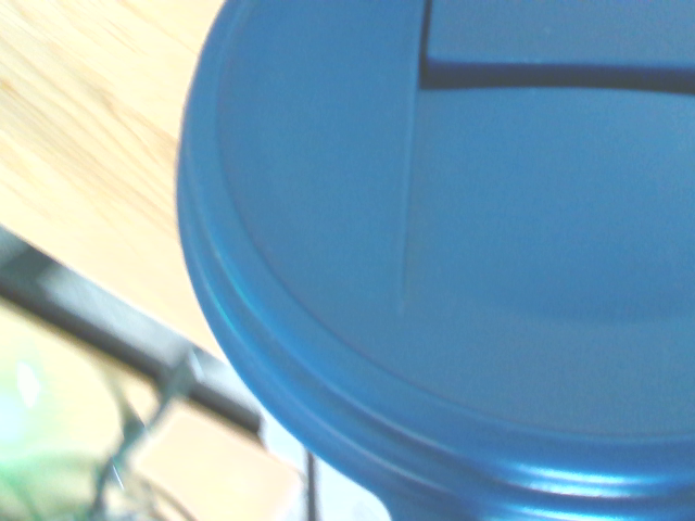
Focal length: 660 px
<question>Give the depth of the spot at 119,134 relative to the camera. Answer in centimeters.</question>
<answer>Approximately 38.3 cm.</answer>
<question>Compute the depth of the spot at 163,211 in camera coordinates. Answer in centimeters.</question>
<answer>About 40.0 cm.</answer>
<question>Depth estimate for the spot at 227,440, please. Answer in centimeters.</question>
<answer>That's 56.8 cm.</answer>
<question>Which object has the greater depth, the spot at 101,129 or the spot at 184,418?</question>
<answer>The spot at 184,418, by depth.</answer>
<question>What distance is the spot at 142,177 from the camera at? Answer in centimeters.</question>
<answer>Somewhere near 39.2 cm.</answer>
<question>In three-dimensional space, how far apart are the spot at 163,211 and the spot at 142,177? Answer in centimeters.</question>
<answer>2.3 cm or so.</answer>
